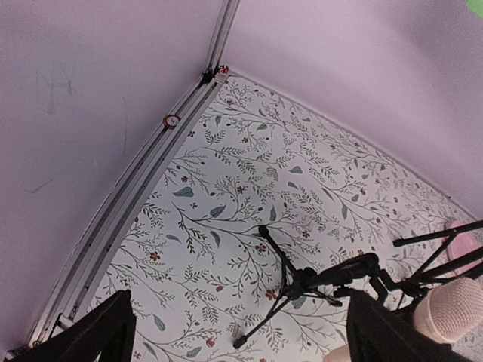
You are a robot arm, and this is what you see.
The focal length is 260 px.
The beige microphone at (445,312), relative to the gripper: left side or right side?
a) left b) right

b

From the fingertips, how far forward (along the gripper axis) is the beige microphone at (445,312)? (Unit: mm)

9 mm

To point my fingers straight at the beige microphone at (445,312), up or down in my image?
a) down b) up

a

